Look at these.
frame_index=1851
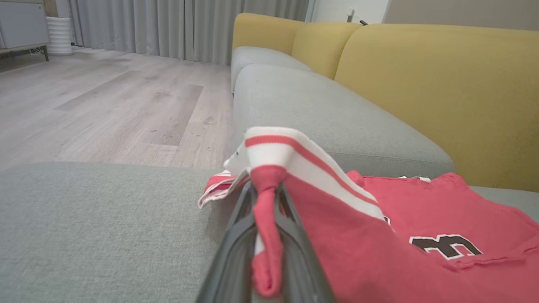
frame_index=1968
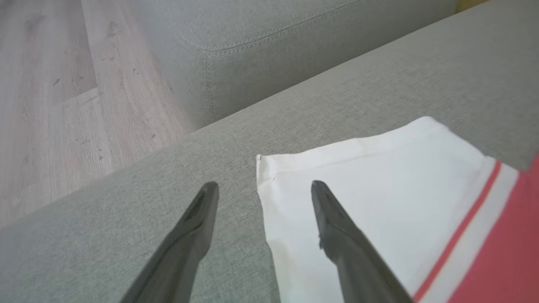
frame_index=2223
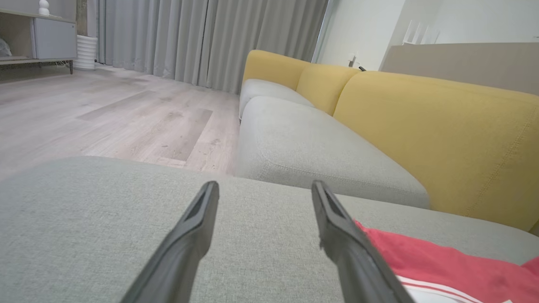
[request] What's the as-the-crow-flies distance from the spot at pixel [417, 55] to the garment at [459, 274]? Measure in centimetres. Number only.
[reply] 154.9
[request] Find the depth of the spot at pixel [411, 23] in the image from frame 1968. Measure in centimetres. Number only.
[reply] 41.7
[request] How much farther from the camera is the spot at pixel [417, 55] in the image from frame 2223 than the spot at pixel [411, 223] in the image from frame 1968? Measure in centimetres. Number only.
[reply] 130.2
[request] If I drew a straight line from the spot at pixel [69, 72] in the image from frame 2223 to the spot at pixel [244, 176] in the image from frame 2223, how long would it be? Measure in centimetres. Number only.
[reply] 272.3
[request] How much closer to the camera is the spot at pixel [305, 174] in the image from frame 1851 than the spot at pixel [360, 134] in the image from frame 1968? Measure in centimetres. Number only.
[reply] 6.7
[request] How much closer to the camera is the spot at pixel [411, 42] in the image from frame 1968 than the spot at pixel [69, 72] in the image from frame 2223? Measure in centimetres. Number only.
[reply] 207.3
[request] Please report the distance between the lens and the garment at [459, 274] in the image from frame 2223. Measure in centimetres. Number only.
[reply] 22.8
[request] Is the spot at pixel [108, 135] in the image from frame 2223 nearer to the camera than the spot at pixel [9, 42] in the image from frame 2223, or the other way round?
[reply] spot at pixel [108, 135] in the image from frame 2223
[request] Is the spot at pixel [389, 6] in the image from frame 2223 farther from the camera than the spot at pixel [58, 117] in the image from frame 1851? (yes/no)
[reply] Yes.
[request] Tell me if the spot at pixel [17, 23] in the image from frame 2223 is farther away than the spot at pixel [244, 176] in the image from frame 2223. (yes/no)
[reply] Yes.
